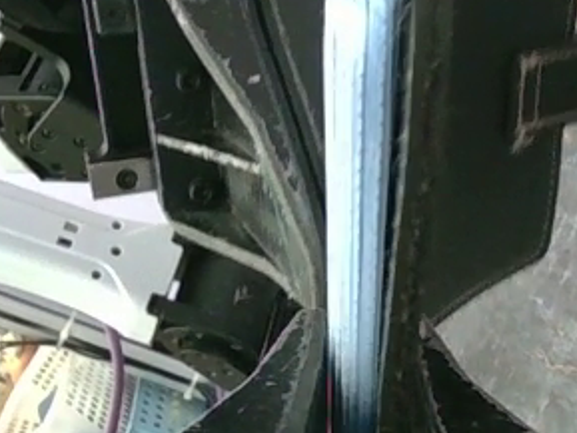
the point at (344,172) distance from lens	9.6 centimetres
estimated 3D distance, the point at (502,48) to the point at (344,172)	4.3 centimetres
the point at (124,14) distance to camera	22.2 centimetres
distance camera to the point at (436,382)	10.6 centimetres
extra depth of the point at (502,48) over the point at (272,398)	2.2 centimetres
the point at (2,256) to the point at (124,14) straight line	32.5 centimetres
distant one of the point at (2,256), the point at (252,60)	the point at (2,256)
